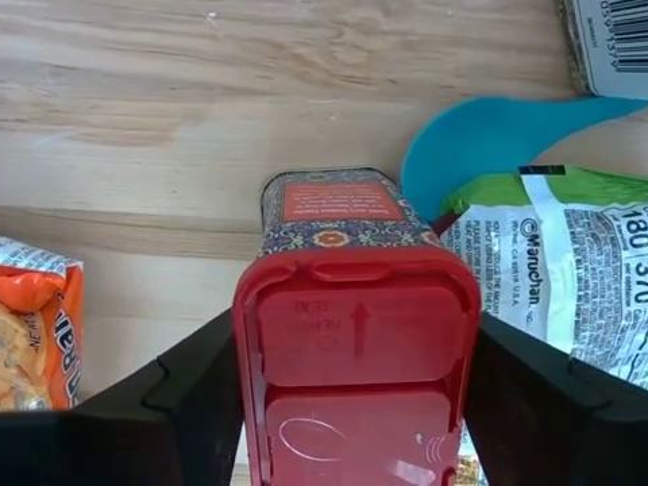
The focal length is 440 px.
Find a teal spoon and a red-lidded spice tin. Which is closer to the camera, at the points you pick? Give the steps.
Teal spoon: pixel (471, 142), depth ≈ 14.1 cm
Red-lidded spice tin: pixel (344, 324), depth ≈ 7.8 cm
Depths: 7.8 < 14.1
Closer: red-lidded spice tin
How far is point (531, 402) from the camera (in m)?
0.070
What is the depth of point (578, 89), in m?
0.144
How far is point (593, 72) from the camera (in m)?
0.130
